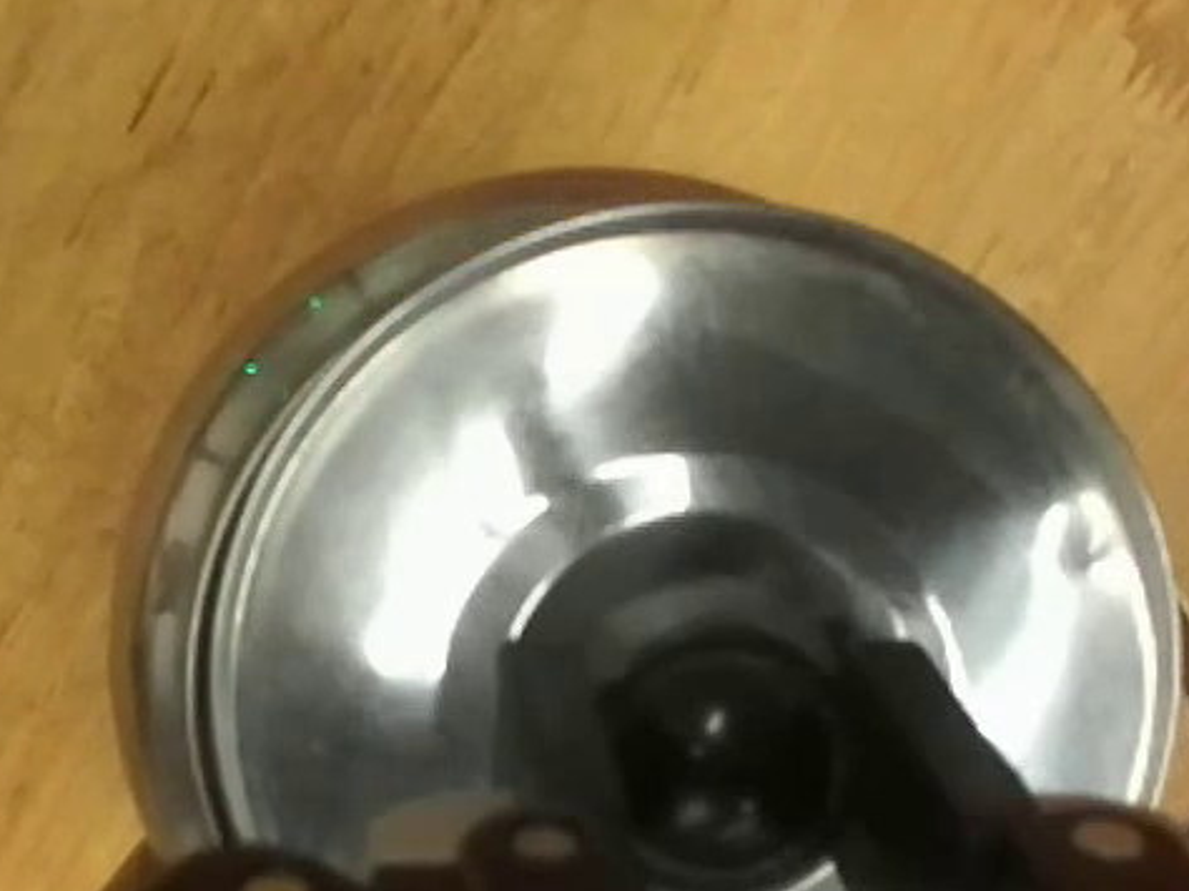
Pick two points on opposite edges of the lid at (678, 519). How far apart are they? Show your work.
Physical size: about 9.2 cm
Edge pixels: (208, 557), (1140, 483)
Size in the image = sqrt((1140 - 208)^2 + (557 - 483)^2) = 935 px
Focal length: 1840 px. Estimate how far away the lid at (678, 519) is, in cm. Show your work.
Depth = focal length * physical size / size in the image = 1840 * 9.2 / 935 = 18.1 cm
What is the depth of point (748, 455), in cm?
17.8
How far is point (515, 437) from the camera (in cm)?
17.8
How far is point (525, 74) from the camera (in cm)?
26.0
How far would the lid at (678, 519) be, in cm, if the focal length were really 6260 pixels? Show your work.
Depth = focal length * physical size / size in the image = 6260 * 9.2 / 935 = 61.6 cm
